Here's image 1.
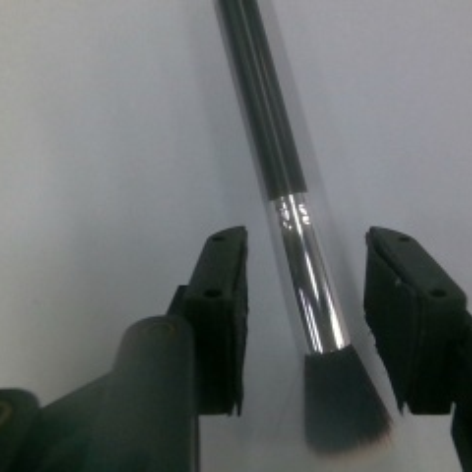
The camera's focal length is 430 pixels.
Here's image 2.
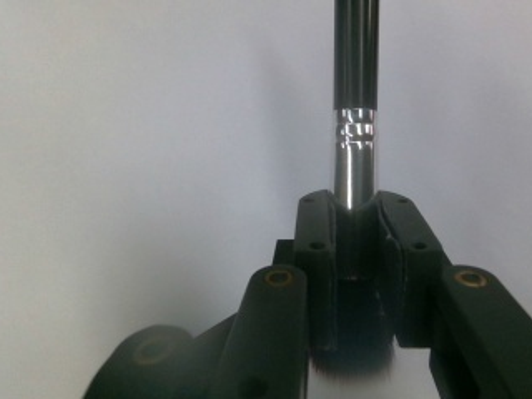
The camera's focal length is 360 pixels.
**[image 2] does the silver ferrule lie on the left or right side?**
right

